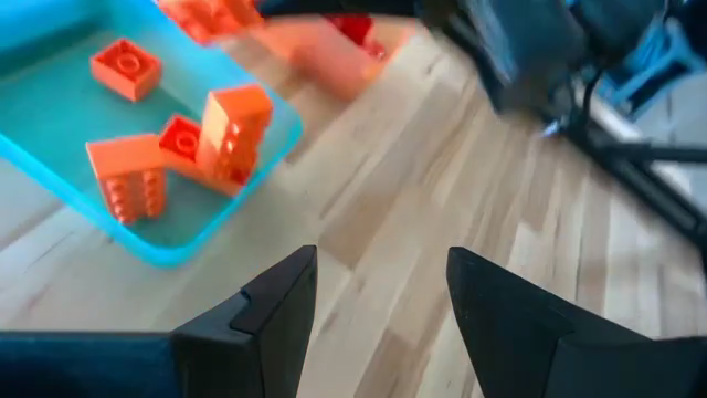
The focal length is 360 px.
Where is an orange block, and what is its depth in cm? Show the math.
Position in the image: (126, 67)
Edges: (113, 89), (139, 47)
Apparent size = √((139 − 113)² + (89 − 47)²) = 49 px
Real size ≈ 3.7 cm
Distance from the camera = focal length × real size ÷ apparent size = 360 × 3.7 ÷ 49 = 27.2 cm
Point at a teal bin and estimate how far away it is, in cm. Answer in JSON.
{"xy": [62, 112], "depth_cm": 24.2}
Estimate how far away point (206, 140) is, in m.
0.221
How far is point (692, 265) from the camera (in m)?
0.517
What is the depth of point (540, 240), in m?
0.399
